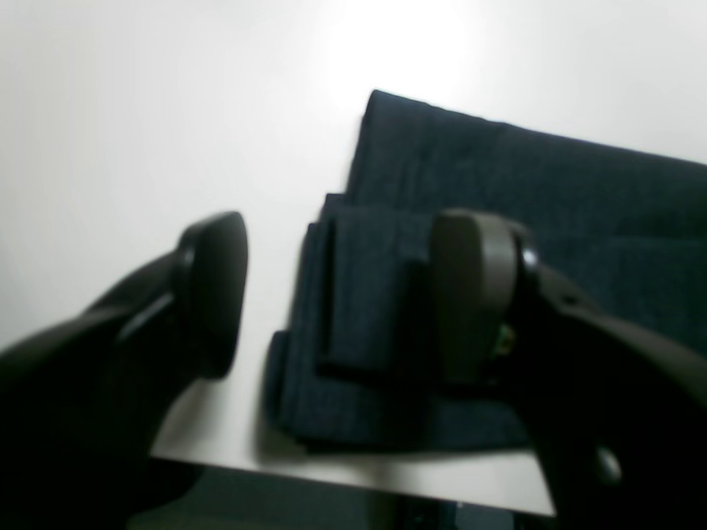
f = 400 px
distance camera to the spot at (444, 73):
16.1 centimetres
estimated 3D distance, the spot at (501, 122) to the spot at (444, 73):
3.2 centimetres
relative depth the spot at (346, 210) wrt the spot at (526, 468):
-2.1 centimetres
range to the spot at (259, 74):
15.5 centimetres
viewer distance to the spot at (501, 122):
15.2 centimetres
